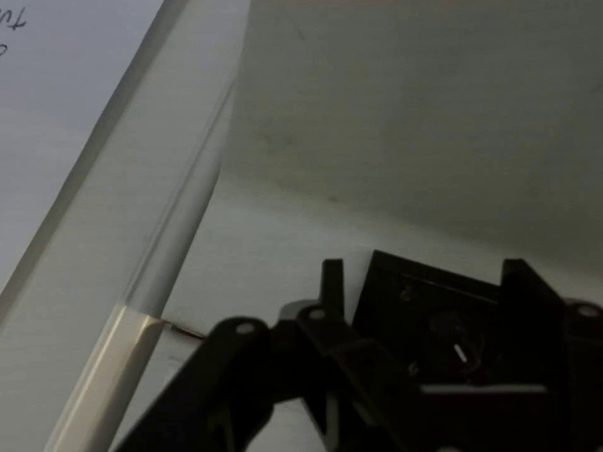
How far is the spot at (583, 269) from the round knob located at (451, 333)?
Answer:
5 centimetres
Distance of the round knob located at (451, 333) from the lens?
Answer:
17 centimetres
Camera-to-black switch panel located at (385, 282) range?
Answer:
18 centimetres
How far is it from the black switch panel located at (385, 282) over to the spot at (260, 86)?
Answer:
9 centimetres
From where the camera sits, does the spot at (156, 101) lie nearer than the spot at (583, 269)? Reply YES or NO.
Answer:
NO
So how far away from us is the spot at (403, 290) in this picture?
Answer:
18 centimetres
